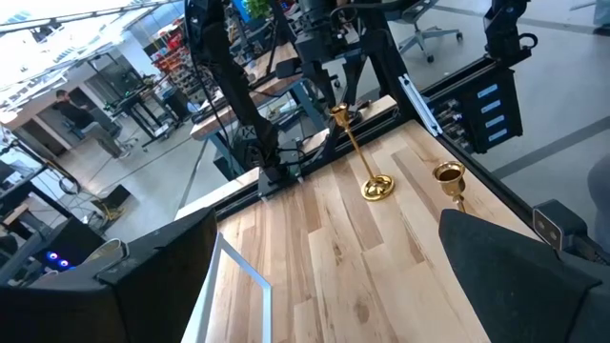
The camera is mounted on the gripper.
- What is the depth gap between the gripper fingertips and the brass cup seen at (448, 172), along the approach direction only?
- 22.2 centimeters.
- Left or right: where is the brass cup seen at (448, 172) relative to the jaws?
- Right.
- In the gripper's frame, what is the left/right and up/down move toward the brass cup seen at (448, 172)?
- Right 14.4 centimeters, down 5.9 centimeters.
